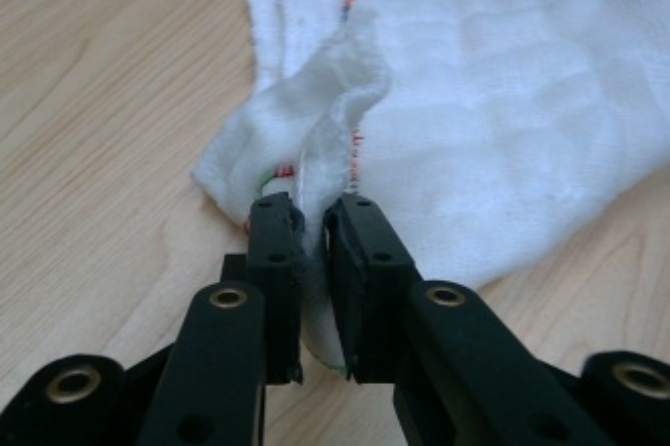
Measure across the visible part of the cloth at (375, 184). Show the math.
True size ≈ 13.4 cm
Edges: (198, 184), (632, 184)
Apparent size = 632 - 198 = 434 px
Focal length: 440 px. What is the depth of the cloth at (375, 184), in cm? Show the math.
Depth = focal length · true size / apparent size = 440 · 13.4 / 434 = 13.6 cm
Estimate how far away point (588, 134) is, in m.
0.12
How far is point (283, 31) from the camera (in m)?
0.19
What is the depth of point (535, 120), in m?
0.13
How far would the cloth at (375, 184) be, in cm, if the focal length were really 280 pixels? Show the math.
Depth = focal length · true size / apparent size = 280 · 13.4 / 434 = 8.6 cm
